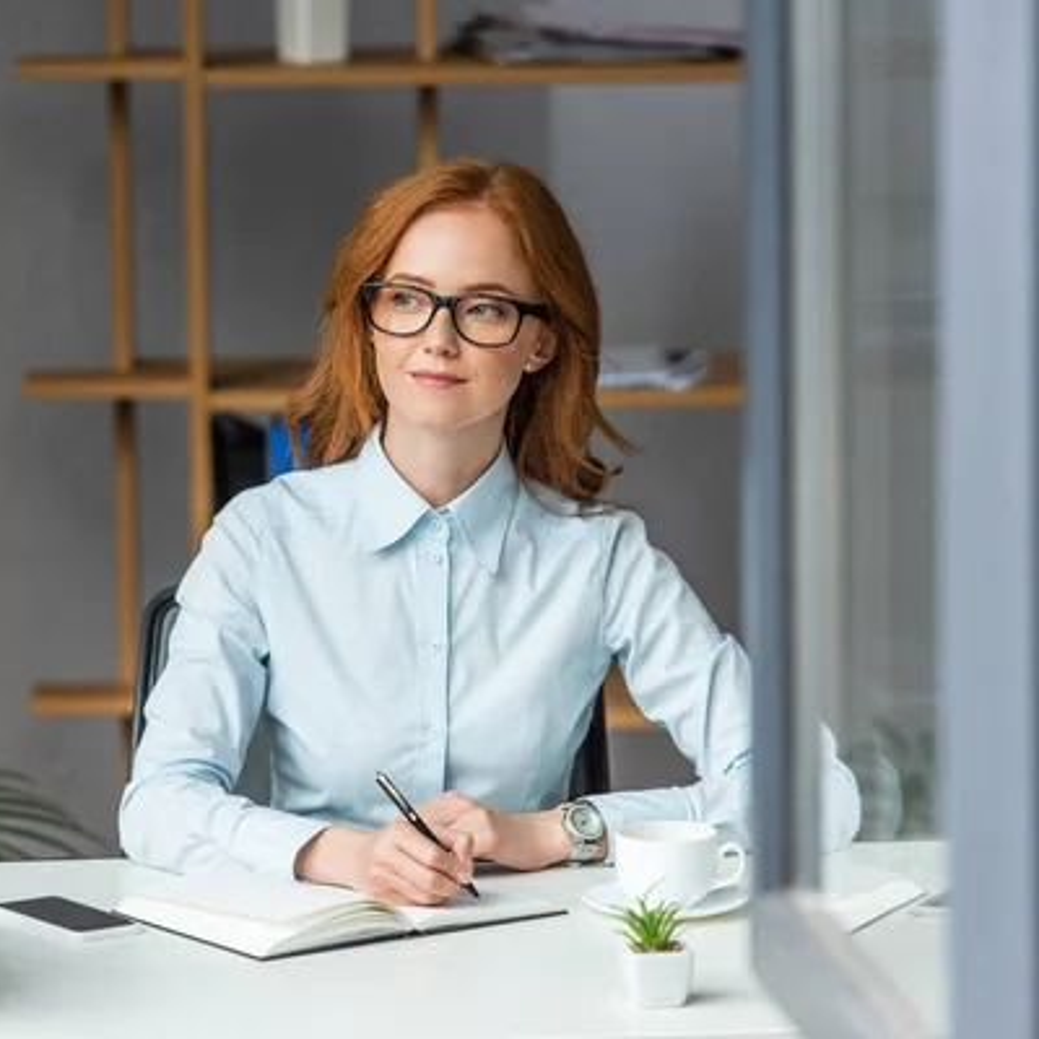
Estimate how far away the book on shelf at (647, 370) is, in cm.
531.4
